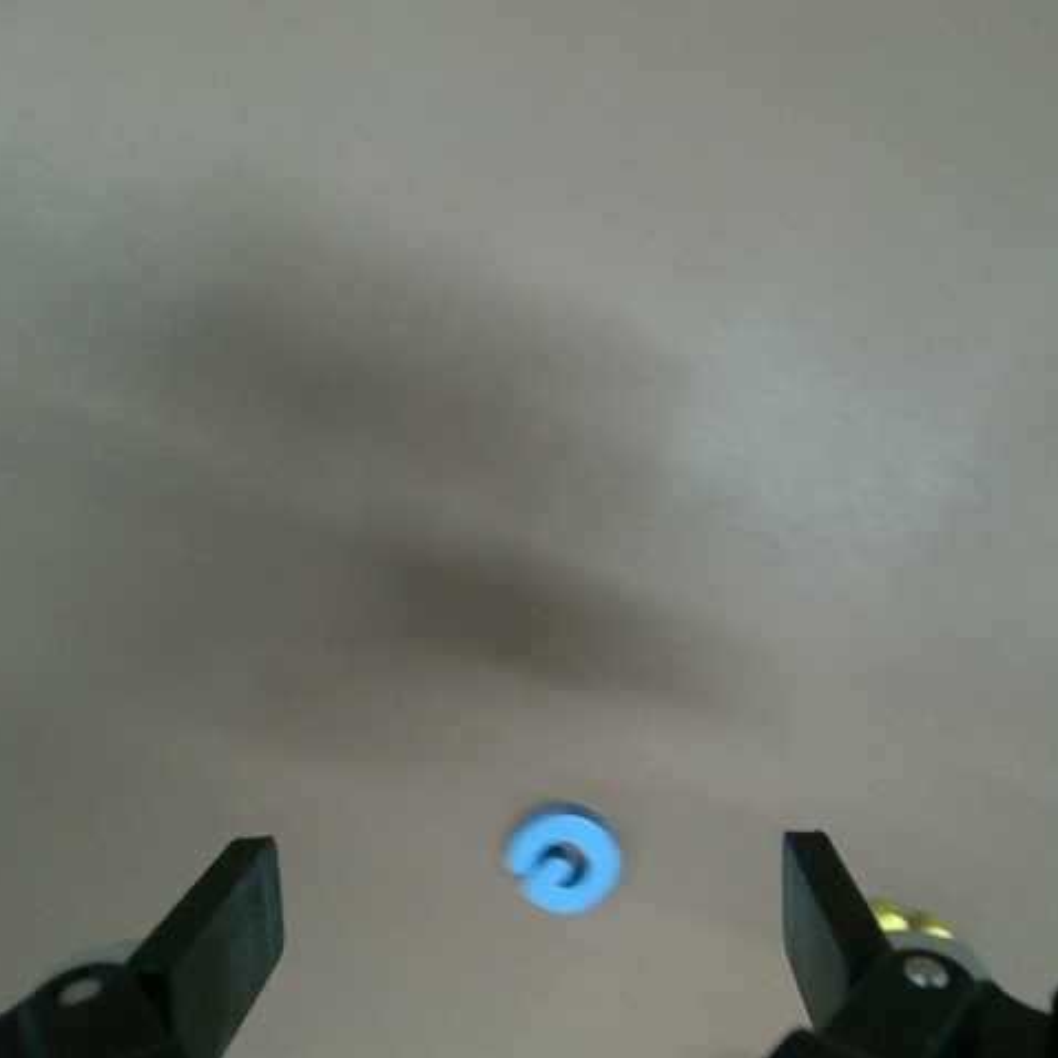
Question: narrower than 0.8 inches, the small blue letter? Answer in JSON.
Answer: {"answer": false}

